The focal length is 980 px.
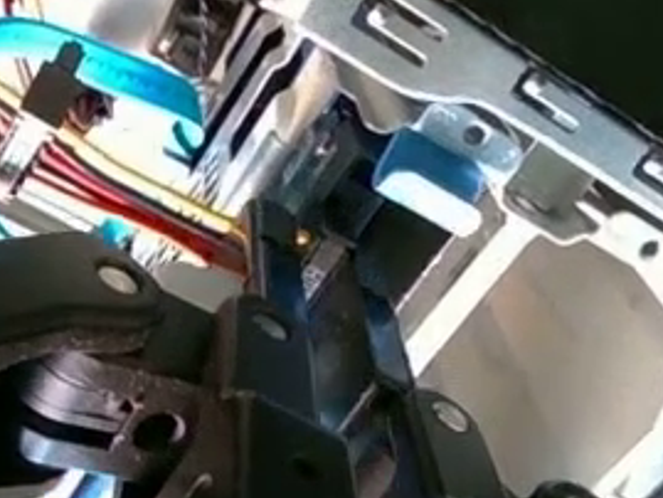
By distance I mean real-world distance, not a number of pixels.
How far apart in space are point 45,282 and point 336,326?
55mm

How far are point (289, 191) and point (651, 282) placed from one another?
6.1 cm

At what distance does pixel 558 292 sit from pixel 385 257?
0.338ft

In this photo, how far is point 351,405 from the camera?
13.2 cm

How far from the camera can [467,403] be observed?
27.0 cm

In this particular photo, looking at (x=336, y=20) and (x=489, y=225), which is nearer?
(x=336, y=20)

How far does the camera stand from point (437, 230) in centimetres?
16.0

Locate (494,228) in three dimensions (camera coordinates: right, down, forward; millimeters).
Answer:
(26, -3, 161)

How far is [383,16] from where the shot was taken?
0.128 m

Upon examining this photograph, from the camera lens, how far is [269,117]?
172 mm

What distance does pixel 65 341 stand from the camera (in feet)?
0.326

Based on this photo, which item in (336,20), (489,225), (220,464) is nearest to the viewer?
(220,464)

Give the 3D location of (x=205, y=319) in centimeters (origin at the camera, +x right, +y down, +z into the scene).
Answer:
(-1.6, 0.9, 12.3)

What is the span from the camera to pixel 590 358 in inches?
8.76

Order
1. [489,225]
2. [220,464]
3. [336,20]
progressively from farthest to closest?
[489,225], [336,20], [220,464]

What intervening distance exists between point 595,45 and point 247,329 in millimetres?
56

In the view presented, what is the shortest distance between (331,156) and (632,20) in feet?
0.162

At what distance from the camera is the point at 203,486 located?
94mm

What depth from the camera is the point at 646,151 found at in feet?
0.461

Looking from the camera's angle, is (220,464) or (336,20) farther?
(336,20)

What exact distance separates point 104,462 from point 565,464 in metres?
0.119

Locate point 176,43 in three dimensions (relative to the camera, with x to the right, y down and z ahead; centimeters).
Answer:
(-4.0, -5.2, 25.3)
